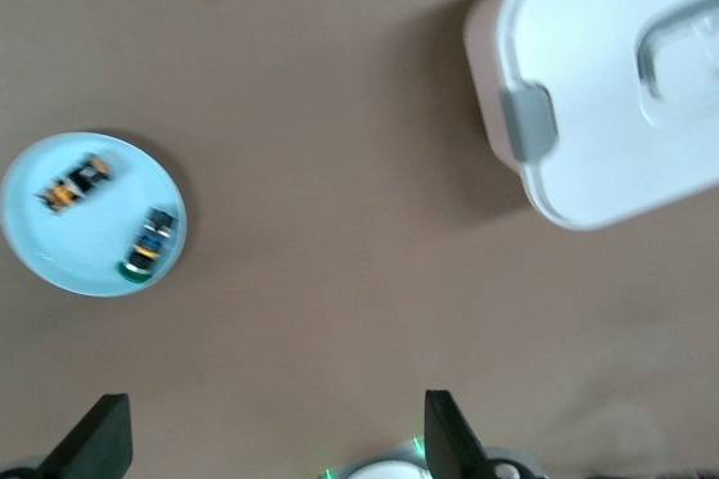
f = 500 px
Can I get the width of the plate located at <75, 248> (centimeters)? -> 19.5 cm
